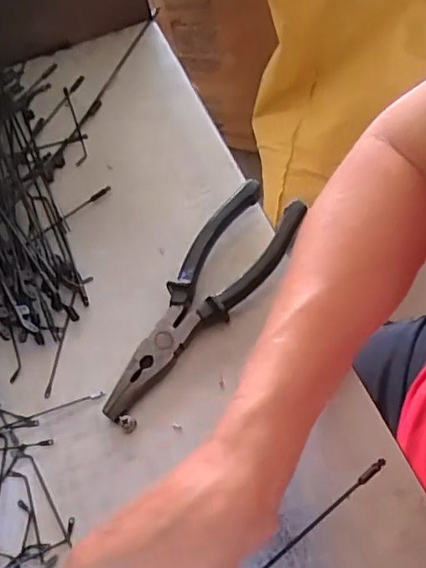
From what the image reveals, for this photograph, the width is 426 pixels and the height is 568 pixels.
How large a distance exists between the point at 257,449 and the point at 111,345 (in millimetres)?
157

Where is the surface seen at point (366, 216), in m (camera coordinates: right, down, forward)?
(0.079, -0.034, 0.296)

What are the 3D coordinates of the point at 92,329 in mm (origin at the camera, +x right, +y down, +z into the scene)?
(-78, 30, 363)

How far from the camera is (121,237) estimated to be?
400 millimetres

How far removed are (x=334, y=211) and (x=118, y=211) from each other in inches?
6.75

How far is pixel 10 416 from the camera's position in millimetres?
332

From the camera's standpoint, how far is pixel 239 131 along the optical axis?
139.1cm

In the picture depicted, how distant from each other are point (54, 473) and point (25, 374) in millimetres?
67

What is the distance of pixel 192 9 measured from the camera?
1.12m

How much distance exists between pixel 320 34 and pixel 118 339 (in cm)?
85.0

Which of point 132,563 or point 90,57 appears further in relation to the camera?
point 90,57

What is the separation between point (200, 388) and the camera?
33.0 cm

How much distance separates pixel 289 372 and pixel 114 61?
1.156 feet

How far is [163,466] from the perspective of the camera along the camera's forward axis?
312 millimetres

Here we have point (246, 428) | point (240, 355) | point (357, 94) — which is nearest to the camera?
point (246, 428)

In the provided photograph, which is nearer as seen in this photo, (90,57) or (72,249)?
(72,249)

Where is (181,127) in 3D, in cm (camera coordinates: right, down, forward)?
(-2.4, -11.9, 44.8)

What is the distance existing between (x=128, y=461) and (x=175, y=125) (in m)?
0.26

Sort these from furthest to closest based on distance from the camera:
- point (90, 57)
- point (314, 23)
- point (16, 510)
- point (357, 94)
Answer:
point (357, 94) → point (314, 23) → point (90, 57) → point (16, 510)

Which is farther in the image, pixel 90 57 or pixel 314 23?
pixel 314 23

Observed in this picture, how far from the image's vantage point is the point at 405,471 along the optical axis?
298mm

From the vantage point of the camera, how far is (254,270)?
0.35 metres

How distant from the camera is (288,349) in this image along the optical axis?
0.844ft
